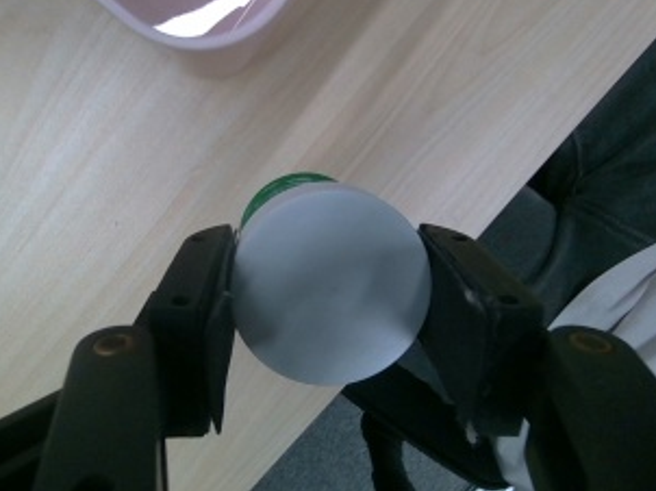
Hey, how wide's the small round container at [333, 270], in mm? About 39 mm.
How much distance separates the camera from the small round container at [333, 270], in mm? About 91 mm.
